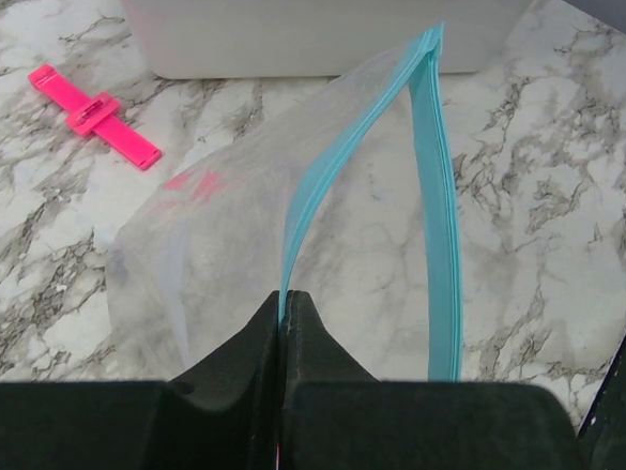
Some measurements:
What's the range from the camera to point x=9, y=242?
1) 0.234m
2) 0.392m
2) 0.392m
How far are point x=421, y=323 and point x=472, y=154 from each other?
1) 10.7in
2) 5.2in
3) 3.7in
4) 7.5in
4) 7.5in
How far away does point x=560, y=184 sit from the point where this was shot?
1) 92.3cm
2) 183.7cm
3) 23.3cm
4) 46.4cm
4) 46.4cm
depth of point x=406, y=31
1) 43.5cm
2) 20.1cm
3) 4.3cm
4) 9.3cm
1) 43.5cm
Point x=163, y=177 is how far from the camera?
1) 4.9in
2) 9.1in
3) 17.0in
3) 17.0in
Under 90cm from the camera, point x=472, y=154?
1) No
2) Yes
2) Yes
